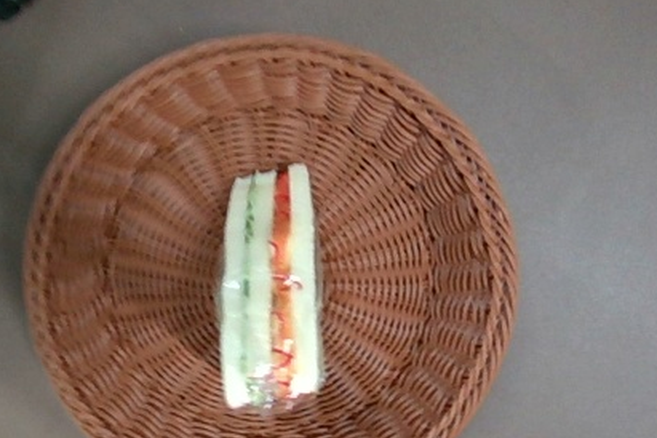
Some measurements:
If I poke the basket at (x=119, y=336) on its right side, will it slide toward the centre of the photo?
no
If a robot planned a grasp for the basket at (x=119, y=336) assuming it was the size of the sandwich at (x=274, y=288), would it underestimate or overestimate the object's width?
underestimate
